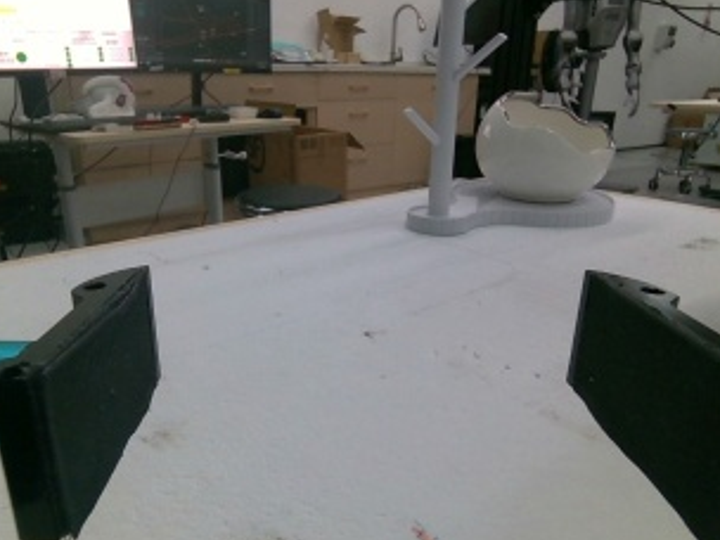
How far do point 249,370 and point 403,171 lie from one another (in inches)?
107.87

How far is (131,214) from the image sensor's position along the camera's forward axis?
1.606 meters

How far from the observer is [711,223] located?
0.604 meters

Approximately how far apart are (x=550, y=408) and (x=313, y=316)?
145 millimetres

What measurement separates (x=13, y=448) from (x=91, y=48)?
5.501 feet

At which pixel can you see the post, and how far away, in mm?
(448, 103), 462 mm

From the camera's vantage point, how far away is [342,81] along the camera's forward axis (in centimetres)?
249.8

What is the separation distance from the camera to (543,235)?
533mm

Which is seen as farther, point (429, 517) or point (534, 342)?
point (534, 342)

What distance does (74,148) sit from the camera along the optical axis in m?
1.280

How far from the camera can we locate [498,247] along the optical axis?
48.6 cm

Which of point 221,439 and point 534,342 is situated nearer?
point 221,439

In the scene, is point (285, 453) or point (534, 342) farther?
point (534, 342)

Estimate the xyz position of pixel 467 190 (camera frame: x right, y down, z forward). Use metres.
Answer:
(0.125, -0.094, 0.621)

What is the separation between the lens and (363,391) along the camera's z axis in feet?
0.802

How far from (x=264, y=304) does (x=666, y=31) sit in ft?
13.942

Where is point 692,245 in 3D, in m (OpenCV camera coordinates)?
(0.315, -0.024, 0.518)

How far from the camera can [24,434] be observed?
57 millimetres
